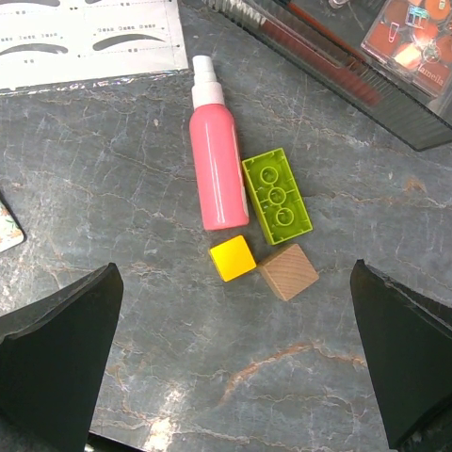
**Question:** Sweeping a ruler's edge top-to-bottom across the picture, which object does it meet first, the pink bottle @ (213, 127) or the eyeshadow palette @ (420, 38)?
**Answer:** the eyeshadow palette

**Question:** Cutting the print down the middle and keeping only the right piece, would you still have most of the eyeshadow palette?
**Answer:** yes

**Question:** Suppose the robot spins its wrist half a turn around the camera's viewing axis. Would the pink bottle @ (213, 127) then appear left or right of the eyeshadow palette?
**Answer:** right

